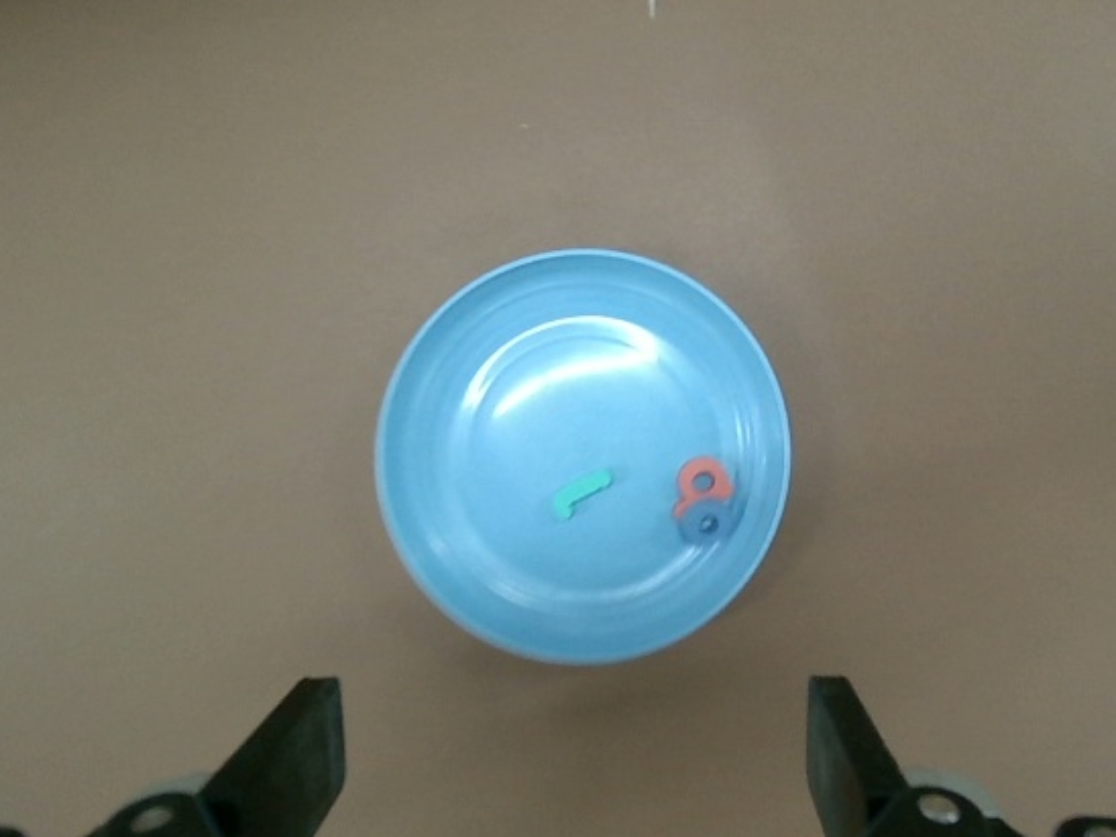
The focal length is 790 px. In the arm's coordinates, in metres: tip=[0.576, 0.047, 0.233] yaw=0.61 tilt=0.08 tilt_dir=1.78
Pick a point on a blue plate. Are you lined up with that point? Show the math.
Blue plate: pixel (581, 489)
Spot straight below the gripper: (592, 515)
Error right in the image ≈ -0.005 m
Error up in the image ≈ 0.013 m
Image right, in the arm's axes = (cos(yaw), sin(yaw)) = (cos(0.61), sin(0.61)) = (0.820, 0.573)
Image up, in the arm's axes = (-sin(yaw), cos(yaw)) = (-0.573, 0.820)
Move = error right × image right + error up × image up = -0.005 × (0.820, 0.573) + 0.013 × (-0.573, 0.820) = (-0.012, 0.008) m
New position = tip + move = (0.576, 0.047) + (-0.012, 0.008) = (0.564, 0.055) m
Distance to move = √((-0.012)² + 0.008²) = 0.014 m
Lined up (within 0.02 m)? 0.014 < 0.02, so yes
